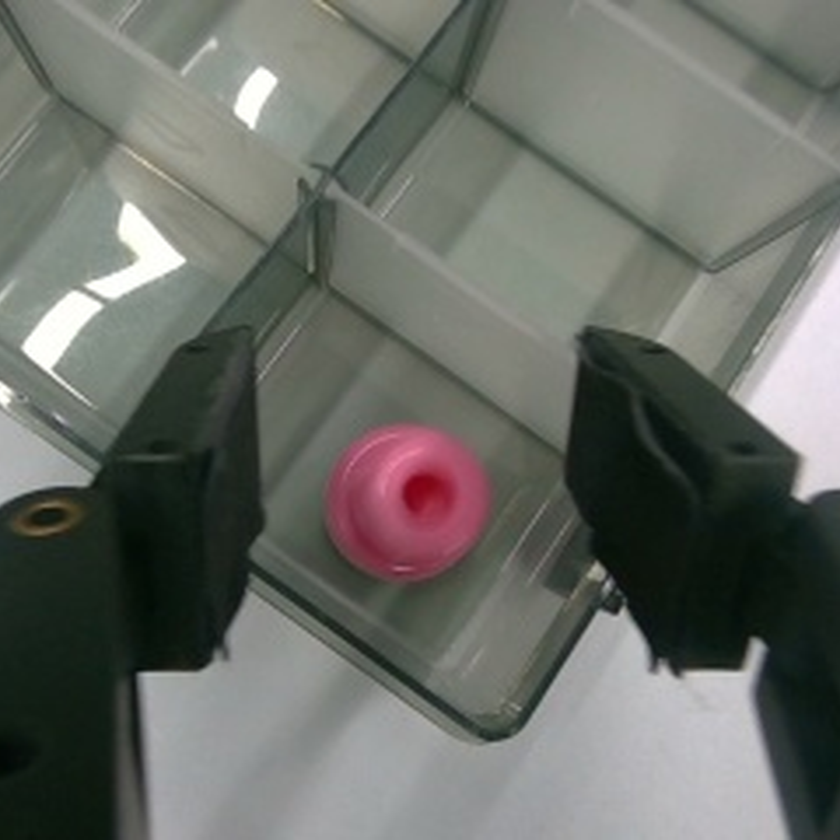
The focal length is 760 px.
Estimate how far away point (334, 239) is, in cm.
11.9
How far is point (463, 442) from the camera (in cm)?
14.3
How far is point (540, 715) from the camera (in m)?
0.139
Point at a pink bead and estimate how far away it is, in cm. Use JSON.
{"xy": [407, 484], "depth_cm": 12.1}
